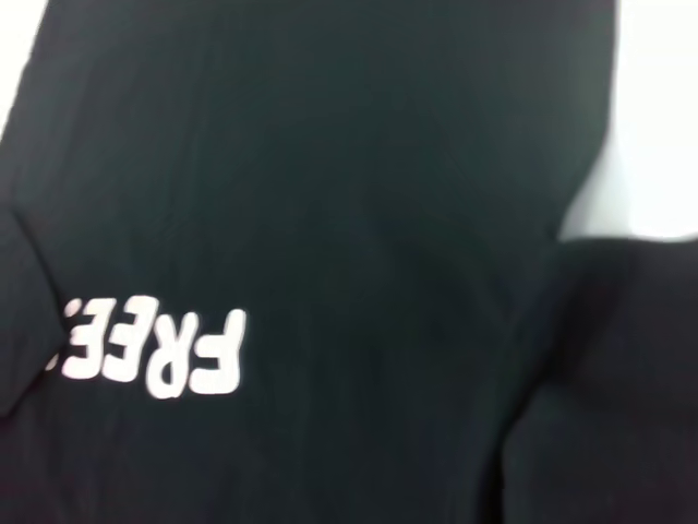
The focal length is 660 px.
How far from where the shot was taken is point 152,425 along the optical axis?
37.3cm

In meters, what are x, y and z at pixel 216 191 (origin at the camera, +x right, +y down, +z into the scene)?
(-0.088, -0.045, 0.419)

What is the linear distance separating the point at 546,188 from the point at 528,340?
71 millimetres

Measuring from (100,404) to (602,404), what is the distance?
0.290 metres

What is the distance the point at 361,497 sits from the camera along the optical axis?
290 millimetres

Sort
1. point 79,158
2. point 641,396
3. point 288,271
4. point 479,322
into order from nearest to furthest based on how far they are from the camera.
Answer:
point 641,396 < point 479,322 < point 288,271 < point 79,158

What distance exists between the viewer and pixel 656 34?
0.298 metres

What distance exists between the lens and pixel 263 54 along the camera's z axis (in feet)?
1.463

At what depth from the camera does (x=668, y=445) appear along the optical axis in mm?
236

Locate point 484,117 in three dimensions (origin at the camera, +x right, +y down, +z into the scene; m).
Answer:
(0.064, -0.073, 0.331)

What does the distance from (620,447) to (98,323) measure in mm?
324

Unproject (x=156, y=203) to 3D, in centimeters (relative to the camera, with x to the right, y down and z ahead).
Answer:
(-13.4, -4.0, 44.7)

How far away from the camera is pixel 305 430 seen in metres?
0.318

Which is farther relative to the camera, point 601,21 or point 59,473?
point 59,473

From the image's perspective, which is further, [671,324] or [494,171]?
[494,171]

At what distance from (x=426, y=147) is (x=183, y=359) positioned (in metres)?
0.181

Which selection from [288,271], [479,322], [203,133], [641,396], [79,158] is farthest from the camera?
[79,158]

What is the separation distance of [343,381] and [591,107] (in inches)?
6.73

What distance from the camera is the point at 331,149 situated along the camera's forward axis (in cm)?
37.9

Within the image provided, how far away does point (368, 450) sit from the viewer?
296mm

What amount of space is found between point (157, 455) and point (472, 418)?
0.183 meters

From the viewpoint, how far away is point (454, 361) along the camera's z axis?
0.290 meters

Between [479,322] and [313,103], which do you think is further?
[313,103]
